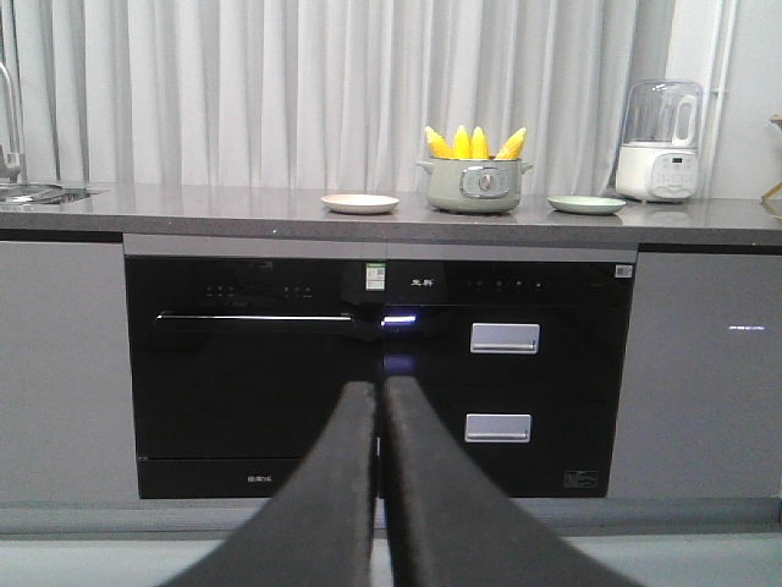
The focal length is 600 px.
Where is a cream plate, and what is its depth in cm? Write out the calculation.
Position in the image: (359, 203)
Edge pixels: (323, 204), (398, 204)
Size in the image = 398 - 323 = 75 px
Real size: about 18.3 cm
Depth = focal length * real size / size in the image = 600 * 18.3 / 75 = 146.4 cm
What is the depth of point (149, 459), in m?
1.46
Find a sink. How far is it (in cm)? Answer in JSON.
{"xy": [31, 192], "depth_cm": 158.2}
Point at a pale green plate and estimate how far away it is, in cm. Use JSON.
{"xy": [585, 204], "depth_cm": 154.0}
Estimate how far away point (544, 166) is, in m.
1.97
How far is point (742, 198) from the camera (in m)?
2.03
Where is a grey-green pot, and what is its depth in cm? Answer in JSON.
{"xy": [473, 184], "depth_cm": 143.9}
